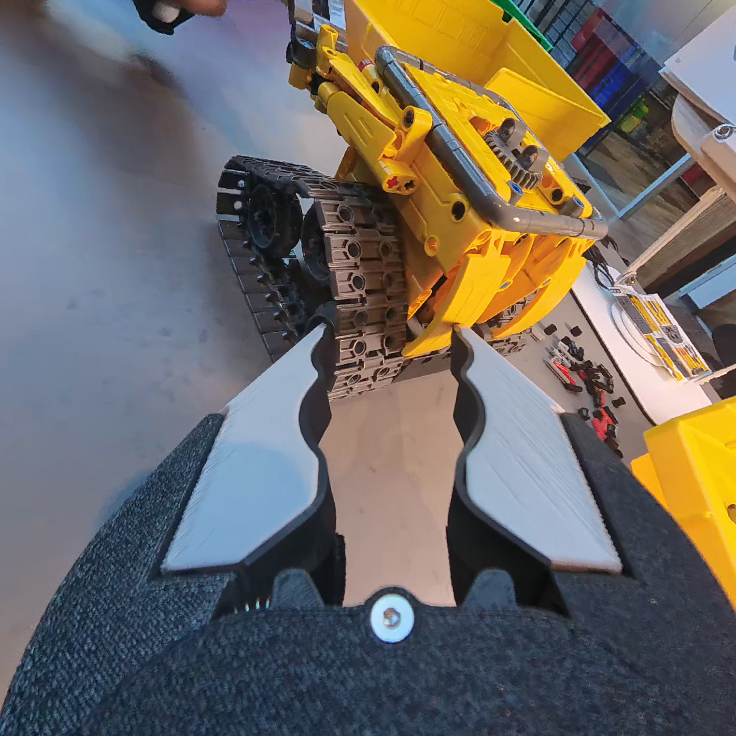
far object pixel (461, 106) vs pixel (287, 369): pixel (461, 106)
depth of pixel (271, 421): 9.2 centimetres
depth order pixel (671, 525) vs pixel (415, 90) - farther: pixel (415, 90)
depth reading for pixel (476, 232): 12.2 centimetres
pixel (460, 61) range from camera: 53.3 centimetres
